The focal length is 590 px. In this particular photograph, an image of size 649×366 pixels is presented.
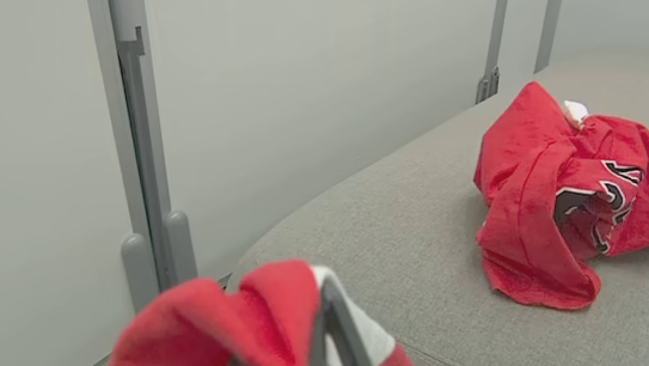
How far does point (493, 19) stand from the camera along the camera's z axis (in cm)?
154.2

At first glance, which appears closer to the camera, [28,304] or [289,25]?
[28,304]

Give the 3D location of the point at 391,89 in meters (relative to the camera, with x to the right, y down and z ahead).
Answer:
(0.141, -0.193, 1.254)

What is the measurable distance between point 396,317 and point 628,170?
0.723 ft

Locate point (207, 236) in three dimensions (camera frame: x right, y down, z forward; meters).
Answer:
(-0.186, 0.085, 0.928)

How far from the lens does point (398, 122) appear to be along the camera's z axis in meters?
1.319

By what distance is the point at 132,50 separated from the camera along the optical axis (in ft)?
2.397

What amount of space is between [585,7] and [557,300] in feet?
3.901

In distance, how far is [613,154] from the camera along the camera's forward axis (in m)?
0.495

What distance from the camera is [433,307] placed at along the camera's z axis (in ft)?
1.572

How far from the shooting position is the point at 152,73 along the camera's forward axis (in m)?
0.761

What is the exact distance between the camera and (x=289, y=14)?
940mm

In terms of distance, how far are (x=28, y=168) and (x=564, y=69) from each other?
88.9cm

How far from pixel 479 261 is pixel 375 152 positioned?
30.65 inches

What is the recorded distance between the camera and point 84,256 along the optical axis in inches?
29.14

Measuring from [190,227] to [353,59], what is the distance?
17.58 inches

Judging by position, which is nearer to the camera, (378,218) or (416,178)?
(378,218)

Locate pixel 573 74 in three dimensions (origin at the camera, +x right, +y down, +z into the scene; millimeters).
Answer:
(430, -184, 1041)

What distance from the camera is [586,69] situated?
106.7 cm

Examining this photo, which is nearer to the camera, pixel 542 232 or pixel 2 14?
pixel 542 232

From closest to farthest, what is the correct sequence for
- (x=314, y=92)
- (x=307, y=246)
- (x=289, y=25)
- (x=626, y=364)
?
(x=626, y=364) → (x=307, y=246) → (x=289, y=25) → (x=314, y=92)

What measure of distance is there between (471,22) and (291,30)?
657 millimetres

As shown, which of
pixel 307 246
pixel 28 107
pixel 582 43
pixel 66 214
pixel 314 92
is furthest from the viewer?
pixel 582 43
